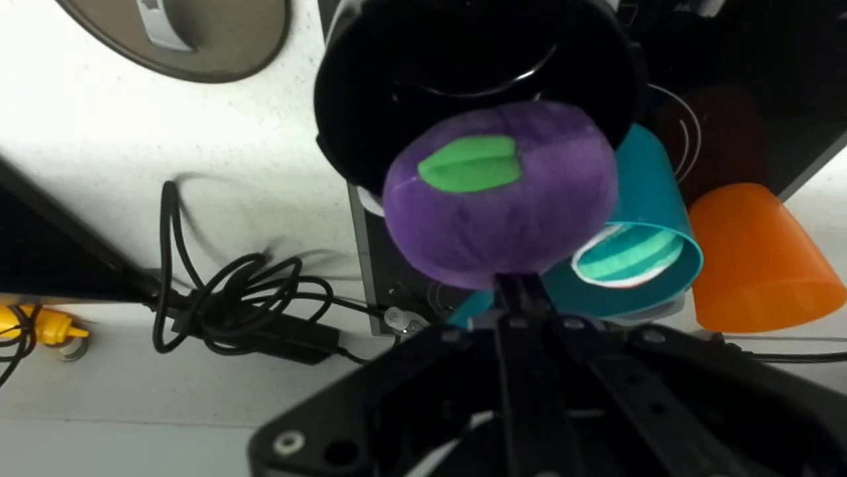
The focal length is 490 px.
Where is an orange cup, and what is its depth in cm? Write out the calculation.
Position in the image: (783, 295)
Opposite edges: (756, 184), (774, 329)
Span in the image = √((774 − 756)² + (329 − 184)²) = 146 px
Real span ≈ 9.5 cm
Distance from the camera = focal length × real span / span in the image = 490 × 9.5 / 146 = 31.9 cm
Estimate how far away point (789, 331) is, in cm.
52.9
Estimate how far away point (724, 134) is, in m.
0.283
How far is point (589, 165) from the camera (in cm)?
15.3
